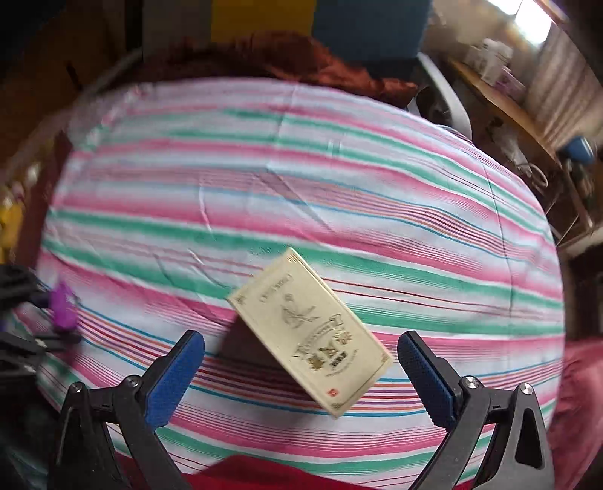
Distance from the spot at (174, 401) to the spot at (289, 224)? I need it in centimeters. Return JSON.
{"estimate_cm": 16.4}
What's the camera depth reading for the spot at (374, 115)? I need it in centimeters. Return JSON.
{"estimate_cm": 26.8}
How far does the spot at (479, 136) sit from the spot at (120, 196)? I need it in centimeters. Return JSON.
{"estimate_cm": 98.8}
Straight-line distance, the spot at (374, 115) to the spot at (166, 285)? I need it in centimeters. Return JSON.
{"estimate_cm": 32.9}
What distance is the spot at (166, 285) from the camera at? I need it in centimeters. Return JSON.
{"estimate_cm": 17.4}
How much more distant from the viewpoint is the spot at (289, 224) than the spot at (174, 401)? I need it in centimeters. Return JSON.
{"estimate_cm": 13.0}
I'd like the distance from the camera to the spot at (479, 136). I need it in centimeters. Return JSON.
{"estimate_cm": 54.5}
